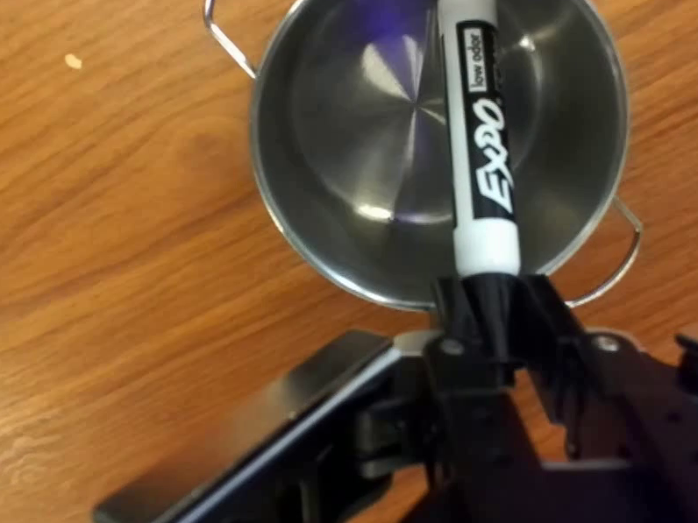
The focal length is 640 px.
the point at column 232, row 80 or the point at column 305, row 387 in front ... The point at column 305, row 387
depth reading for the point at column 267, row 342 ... 0.260 m
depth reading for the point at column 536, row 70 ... 0.195 m
